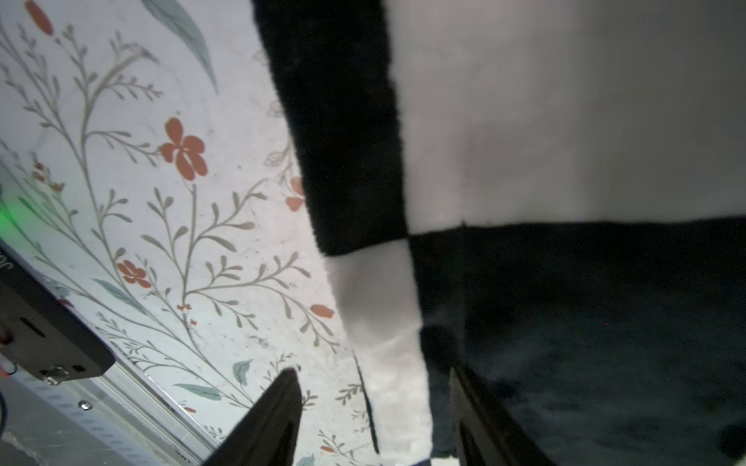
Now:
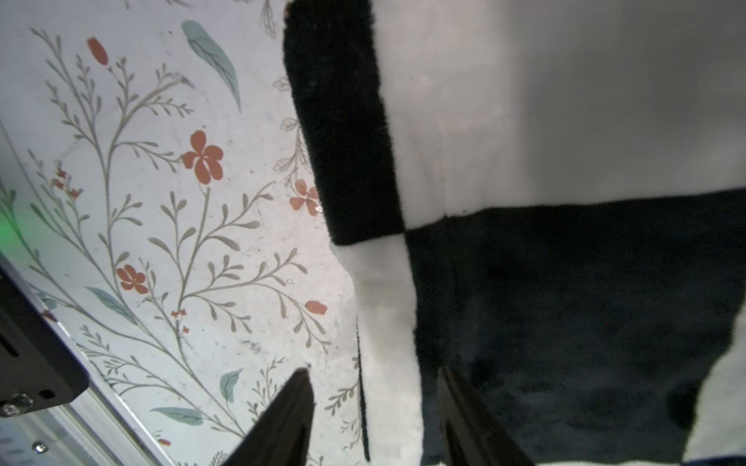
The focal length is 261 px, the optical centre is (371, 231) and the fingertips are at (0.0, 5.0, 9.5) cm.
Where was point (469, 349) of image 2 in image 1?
[489, 369]
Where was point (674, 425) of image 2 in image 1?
[721, 454]
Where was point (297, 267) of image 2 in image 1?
[299, 271]
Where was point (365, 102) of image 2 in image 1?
[368, 87]
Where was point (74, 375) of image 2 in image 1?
[100, 353]
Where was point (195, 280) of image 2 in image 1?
[195, 278]
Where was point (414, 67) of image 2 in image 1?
[441, 35]
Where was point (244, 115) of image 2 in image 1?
[223, 98]
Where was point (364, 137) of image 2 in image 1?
[365, 133]
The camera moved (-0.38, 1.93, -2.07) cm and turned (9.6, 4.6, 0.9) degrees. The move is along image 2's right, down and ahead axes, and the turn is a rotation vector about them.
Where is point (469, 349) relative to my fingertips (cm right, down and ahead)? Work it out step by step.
In image 1: (489, 369)
Lens distortion: small
With the camera's turn undone = (489, 369) rotated by (-9.6, -4.6, -0.9) degrees = (479, 423)
Shift in y = 423 - 349 = 74 px
Pixels from centre = 423 - 231 = 192 px
Depth = (focal length × move down - pixels from centre × move ahead) / shift = (261 × 1.93 - 192 × (-2.07)) / 74 = (503.73 - (-397.44)) / 74 = 901.17 / 74 = 12.2 cm
Right of the camera ≈ 4.5 cm
Down from the camera ≈ 5.2 cm
Offset = (right, down, depth) - fingertips = (4.5, 5.2, 12.2) - (0.0, 5.0, 9.5) = (4.5, 0.2, 2.7) cm
Would the fingertips close on that exact spot? no
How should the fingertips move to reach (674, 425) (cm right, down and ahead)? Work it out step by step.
In image 1: (721, 454)
Lens distortion: small
With the camera's turn undone = (721, 454) rotated by (-9.6, -4.6, -0.9) degrees = (722, 505)
Shift in y = 505 - 425 = 80 px
Pixels from centre = 505 - 231 = 274 px
Depth = (focal length × move down - pixels from centre × move ahead) / shift = (261 × 1.93 - 274 × (-2.07)) / 80 = (503.73 - (-567.18)) / 80 = 1070.91 / 80 = 13.4 cm
Right of the camera ≈ 15.6 cm
Down from the camera ≈ 9.3 cm
Offset = (right, down, depth) - fingertips = (15.6, 9.3, 13.4) - (0.0, 5.0, 9.5) = (15.6, 4.3, 3.9) cm
Would the fingertips close on that exact spot? no
